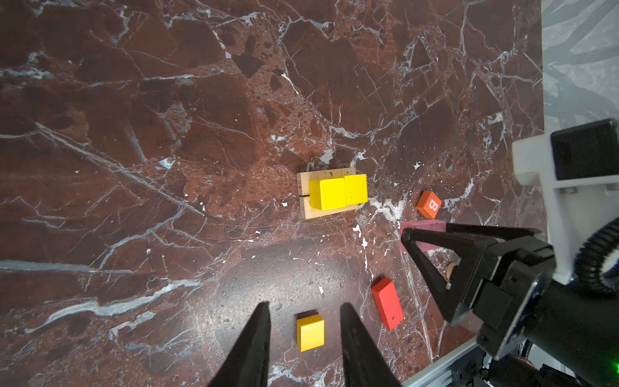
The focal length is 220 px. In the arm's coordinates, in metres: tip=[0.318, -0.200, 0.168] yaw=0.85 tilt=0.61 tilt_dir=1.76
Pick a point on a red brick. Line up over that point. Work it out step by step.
Red brick: at (387, 303)
Where the gripper would land: (248, 243)
Offset right in the picture ~ 0.187 m
Offset up in the picture ~ -0.093 m
Picture right, in the arm's axes = (cos(yaw), sin(yaw)) = (cos(0.85), sin(0.85)) = (0.660, 0.751)
Picture up, in the arm's axes = (-sin(yaw), cos(yaw)) = (-0.751, 0.660)
Move = offset right * picture right + offset up * picture up = 0.187 * (0.660, 0.751) + (-0.093) * (-0.751, 0.660) = (0.193, 0.079) m
Goal = tip + move = (0.318, -0.200) + (0.193, 0.079) = (0.511, -0.121) m
Length of the move = sqrt(0.193**2 + 0.079**2) = 0.209 m
Lined up to begin with (within 0.02 m)? 0.209 >= 0.02, so no
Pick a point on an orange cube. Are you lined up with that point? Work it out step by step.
Orange cube: at (429, 204)
Where the gripper would land: (248, 243)
Offset right in the picture ~ 0.264 m
Offset up in the picture ~ 0.034 m
Picture right, in the arm's axes = (cos(yaw), sin(yaw)) = (cos(0.85), sin(0.85)) = (0.660, 0.751)
Picture up, in the arm's axes = (-sin(yaw), cos(yaw)) = (-0.751, 0.660)
Move = offset right * picture right + offset up * picture up = 0.264 * (0.660, 0.751) + 0.034 * (-0.751, 0.660) = (0.149, 0.221) m
Goal = tip + move = (0.318, -0.200) + (0.149, 0.221) = (0.467, 0.021) m
Length of the move = sqrt(0.149**2 + 0.221**2) = 0.267 m
Lined up (within 0.02 m)? 0.267 >= 0.02, so no
